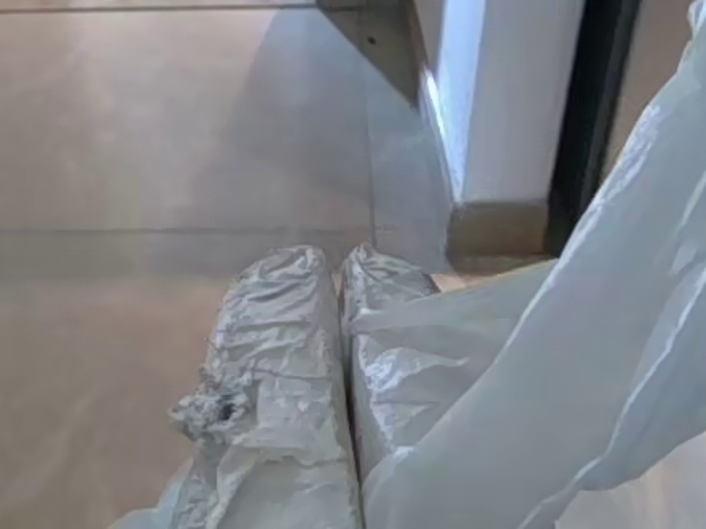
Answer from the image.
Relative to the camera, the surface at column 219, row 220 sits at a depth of 50.4 in.
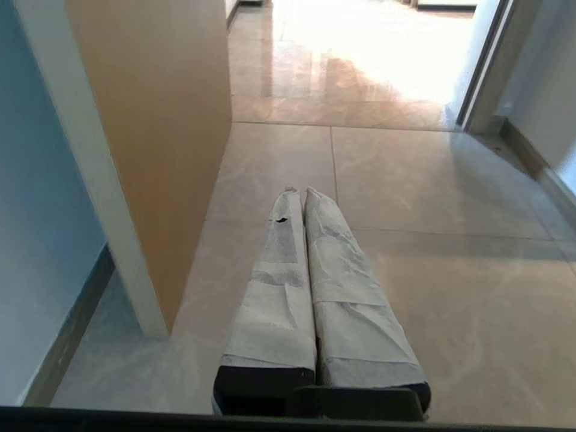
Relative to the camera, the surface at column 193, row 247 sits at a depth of 40.2 in.
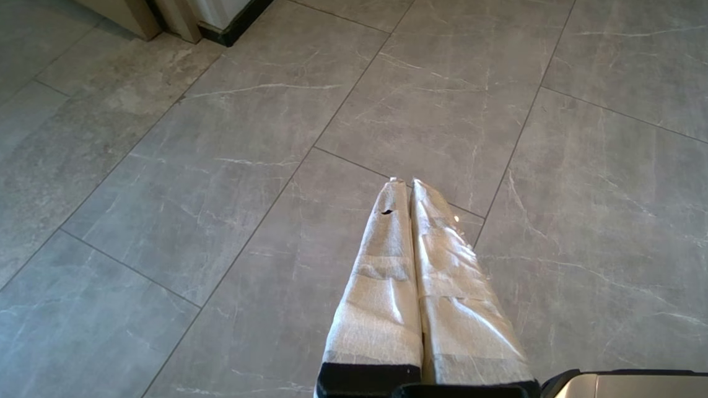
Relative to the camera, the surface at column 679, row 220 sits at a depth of 31.4 in.
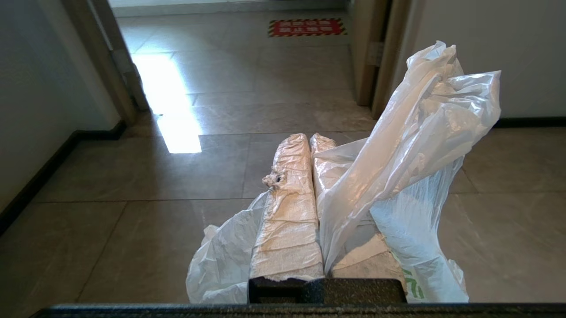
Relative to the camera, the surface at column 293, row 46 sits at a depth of 79.2 in.
